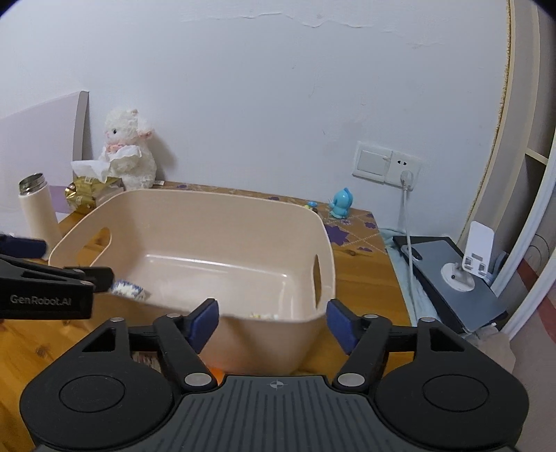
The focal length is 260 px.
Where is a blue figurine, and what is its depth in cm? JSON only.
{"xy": [340, 204], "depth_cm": 58.5}
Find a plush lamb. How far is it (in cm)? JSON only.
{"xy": [126, 151], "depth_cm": 51.7}
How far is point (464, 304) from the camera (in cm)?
44.7
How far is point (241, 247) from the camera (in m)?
0.391
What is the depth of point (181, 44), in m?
0.470
